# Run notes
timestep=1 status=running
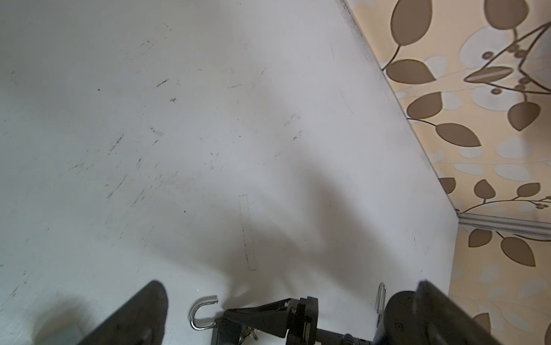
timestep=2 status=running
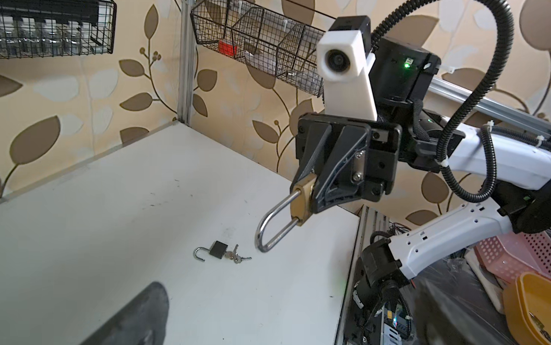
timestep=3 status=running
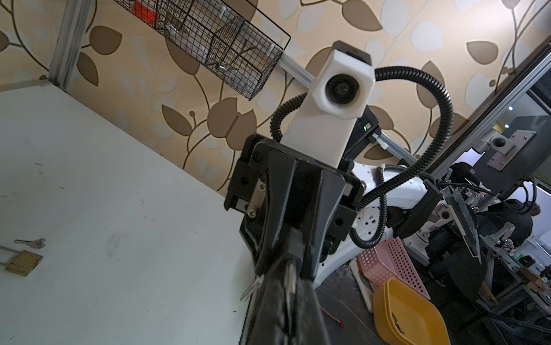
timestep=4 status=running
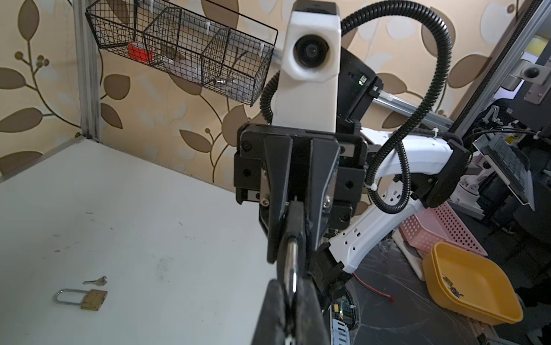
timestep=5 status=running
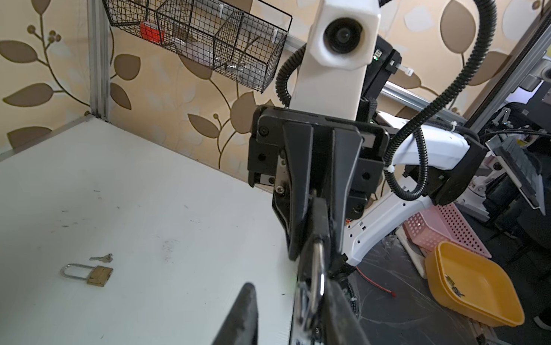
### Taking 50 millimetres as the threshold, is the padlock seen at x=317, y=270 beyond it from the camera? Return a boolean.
True

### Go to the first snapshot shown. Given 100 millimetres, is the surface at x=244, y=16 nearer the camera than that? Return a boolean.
False

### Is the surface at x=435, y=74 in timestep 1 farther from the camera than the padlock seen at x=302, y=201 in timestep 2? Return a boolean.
True

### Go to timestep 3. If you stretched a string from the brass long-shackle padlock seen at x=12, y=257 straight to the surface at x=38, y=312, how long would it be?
92 millimetres

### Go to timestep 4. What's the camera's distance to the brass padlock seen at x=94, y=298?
477 millimetres

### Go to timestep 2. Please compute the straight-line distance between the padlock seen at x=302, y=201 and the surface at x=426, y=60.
204 millimetres

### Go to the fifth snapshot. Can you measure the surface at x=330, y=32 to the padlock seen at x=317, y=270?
112 millimetres

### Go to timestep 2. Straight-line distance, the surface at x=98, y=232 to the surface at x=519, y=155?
749 millimetres

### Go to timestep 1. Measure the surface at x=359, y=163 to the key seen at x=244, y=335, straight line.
320 millimetres

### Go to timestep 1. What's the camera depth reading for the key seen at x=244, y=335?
314 millimetres

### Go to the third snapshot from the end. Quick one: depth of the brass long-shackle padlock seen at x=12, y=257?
409 millimetres

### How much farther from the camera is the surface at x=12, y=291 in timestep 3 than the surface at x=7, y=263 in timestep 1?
192 millimetres

